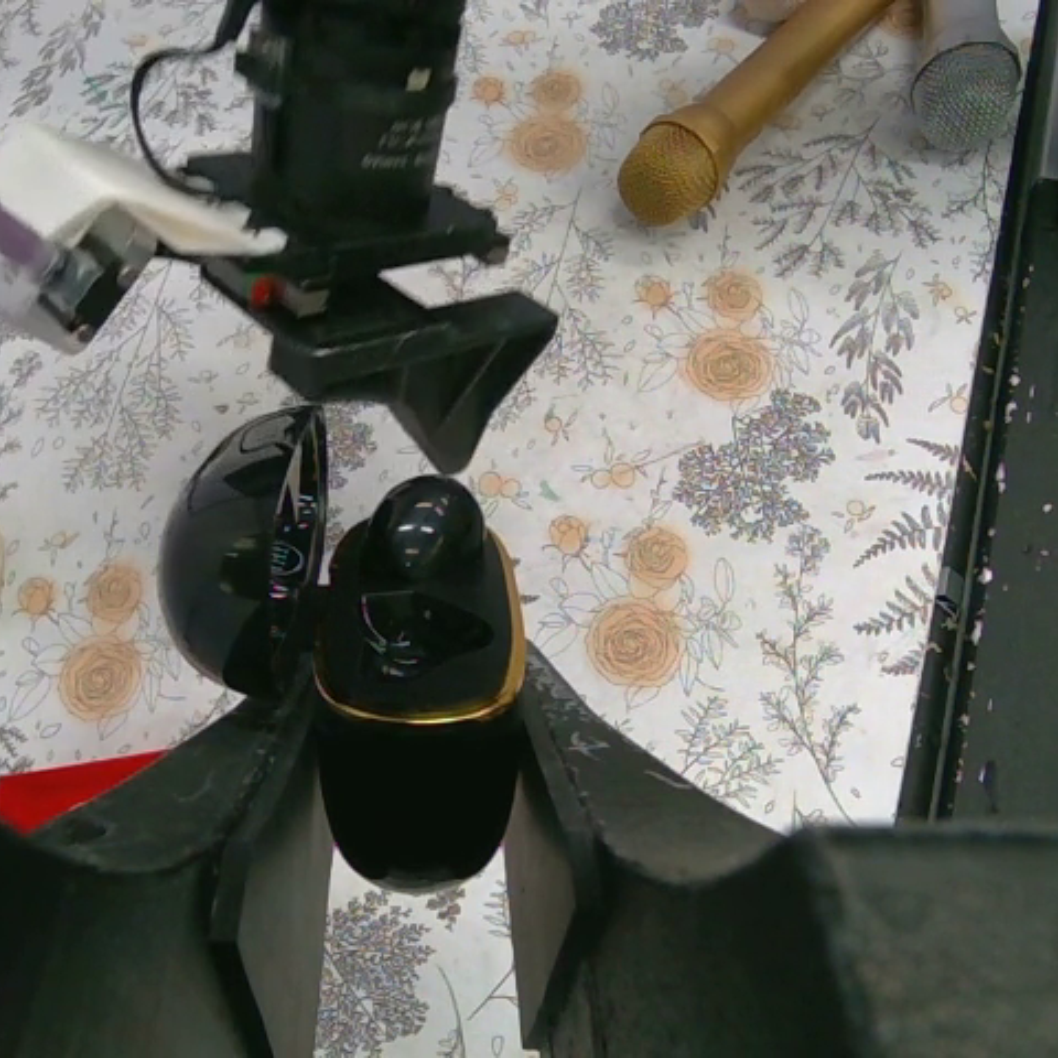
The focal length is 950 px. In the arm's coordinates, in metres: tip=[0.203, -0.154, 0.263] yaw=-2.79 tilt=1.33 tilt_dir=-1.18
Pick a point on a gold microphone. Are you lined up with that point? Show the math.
Gold microphone: pixel (691, 144)
Going straight down, the gripper lands at: (418, 658)
Gap right in the picture ≈ 0.098 m
Gap up in the picture ≈ 0.321 m
Picture right, in the arm's axes = (cos(yaw), sin(yaw)) = (cos(-2.79), sin(-2.79)) = (-0.939, -0.344)
Picture up, in the arm's axes = (-sin(yaw), cos(yaw)) = (0.344, -0.939)
Move = gap right * picture right + gap up * picture up = 0.098 * (-0.939, -0.344) + 0.321 * (0.344, -0.939) = (0.018, -0.335) m
Target = tip + move = (0.203, -0.154) + (0.018, -0.335) = (0.221, -0.489) m
Length of the move = sqrt(0.018^2 + (-0.335)^2) = 0.335 m
Lined up (within 0.02 m)? 0.335 >= 0.02, so no
